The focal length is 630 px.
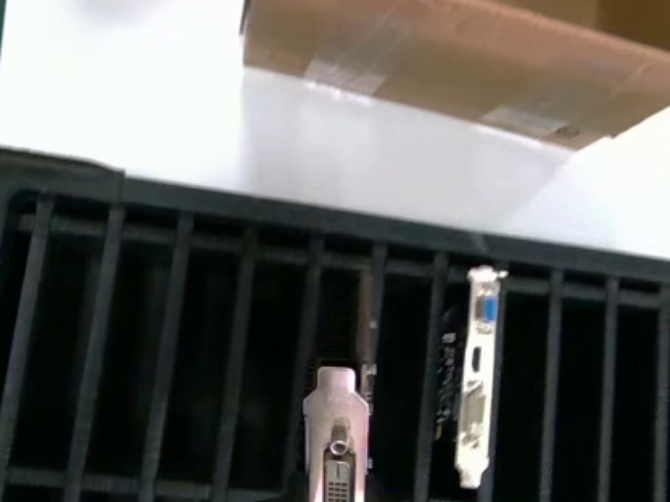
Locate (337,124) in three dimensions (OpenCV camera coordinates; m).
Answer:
(0.002, -0.105, 0.527)

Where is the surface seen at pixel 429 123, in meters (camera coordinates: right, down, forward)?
(0.080, -0.109, 0.545)

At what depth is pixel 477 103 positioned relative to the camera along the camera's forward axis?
51.2cm

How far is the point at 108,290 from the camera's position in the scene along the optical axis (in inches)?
13.61

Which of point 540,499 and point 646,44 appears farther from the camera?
point 646,44

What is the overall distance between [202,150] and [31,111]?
0.438 feet

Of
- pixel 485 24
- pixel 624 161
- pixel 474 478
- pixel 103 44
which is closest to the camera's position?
pixel 474 478

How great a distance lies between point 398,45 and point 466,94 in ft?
0.27

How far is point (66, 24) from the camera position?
1.608 ft

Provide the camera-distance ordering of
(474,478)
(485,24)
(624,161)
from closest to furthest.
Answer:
(474,478) → (485,24) → (624,161)

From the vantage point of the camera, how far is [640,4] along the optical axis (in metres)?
0.53

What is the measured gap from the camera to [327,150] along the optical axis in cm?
52.2

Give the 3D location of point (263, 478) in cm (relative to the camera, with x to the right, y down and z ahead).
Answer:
(-4.2, 13.4, 36.7)

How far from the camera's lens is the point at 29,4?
19.14 inches

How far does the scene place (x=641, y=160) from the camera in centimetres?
58.6

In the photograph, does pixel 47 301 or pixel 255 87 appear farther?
pixel 255 87

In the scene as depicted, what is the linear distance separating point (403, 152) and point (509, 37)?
0.478ft

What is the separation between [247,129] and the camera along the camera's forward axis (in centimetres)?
50.9

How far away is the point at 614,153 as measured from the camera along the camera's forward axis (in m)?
0.58

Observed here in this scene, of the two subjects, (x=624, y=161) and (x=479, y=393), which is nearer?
(x=479, y=393)

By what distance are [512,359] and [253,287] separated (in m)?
0.18

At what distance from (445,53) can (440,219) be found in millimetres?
143

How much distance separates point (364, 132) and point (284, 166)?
0.07 m
